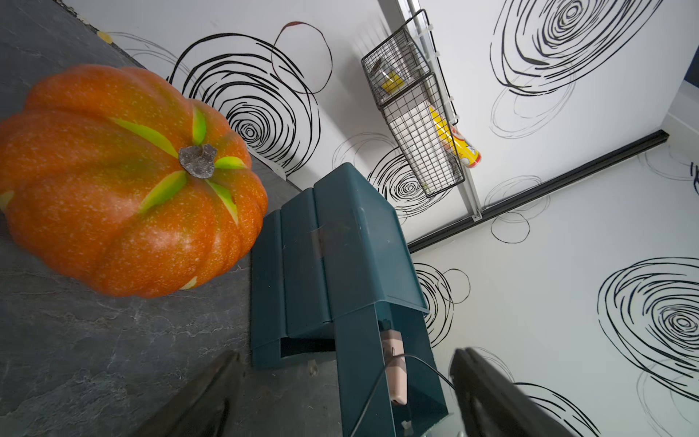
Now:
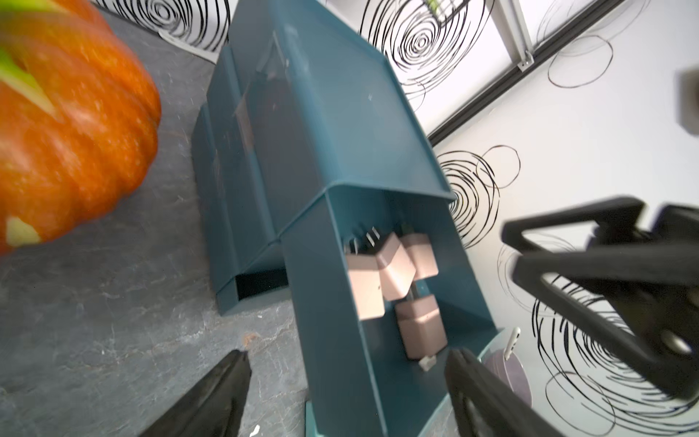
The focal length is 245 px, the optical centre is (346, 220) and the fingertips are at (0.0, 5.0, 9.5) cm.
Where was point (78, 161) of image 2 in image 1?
[235, 250]
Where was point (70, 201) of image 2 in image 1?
[219, 271]
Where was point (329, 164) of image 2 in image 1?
[378, 290]
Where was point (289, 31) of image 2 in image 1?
[361, 210]
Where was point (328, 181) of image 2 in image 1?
[377, 298]
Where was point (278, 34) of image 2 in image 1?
[355, 210]
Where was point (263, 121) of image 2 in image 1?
[334, 248]
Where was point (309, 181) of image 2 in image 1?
[364, 294]
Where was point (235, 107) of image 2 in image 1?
[311, 229]
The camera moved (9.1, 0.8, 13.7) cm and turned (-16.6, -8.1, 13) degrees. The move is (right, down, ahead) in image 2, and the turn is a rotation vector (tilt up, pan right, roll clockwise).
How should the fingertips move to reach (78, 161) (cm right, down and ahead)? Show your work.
Match in image 1: (235, 250)
Lens distortion: small
Without the rotation = (235, 250) rotated by (16.6, 8.1, -13) degrees = (276, 199)
Shift in x = 276 - 78 = 198 px
Pixels from centre = 276 - 346 = -70 px
Depth = (focal length * move right - pixels from centre * move ahead) / shift = (245 * 9.1 - (-70) * 13.7) / 198 = (2229.5 - (-959)) / 198 = 3188.5 / 198 = 16.1 cm
Right of the camera ~ -17.7 cm
Down from the camera ~ -3.7 cm
From the fingertips = (right, down, depth) - fingertips = (-17.7, -3.7, 16.1) - (0.0, 5.0, 9.5) = (-17.7, -8.7, 6.6) cm
Between the fingers? no
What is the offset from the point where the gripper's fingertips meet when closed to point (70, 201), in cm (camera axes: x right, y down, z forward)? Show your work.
Match in image 1: (219, 271)
Lens distortion: small
Without the rotation = (219, 271) rotated by (16.6, 8.1, -13) degrees = (269, 220)
Shift in x = 269 - 70 = 199 px
Pixels from centre = 269 - 346 = -77 px
Depth = (focal length * move right - pixels from centre * move ahead) / shift = (245 * 9.1 - (-77) * 13.7) / 199 = (2229.5 - (-1054.9)) / 199 = 3284.4 / 199 = 16.5 cm
Right of the camera = (x - centre x) * depth / focal length = (70 - 346) * 16.5 / 245 = -18.6 cm
Down from the camera = (y - centre y) * depth / focal length = (201 - 220) * 16.5 / 245 = -1.3 cm
From the fingertips = (right, down, depth) - fingertips = (-18.6, -1.3, 16.5) - (0.0, 5.0, 9.5) = (-18.6, -6.3, 7.0) cm
Between the fingers? no
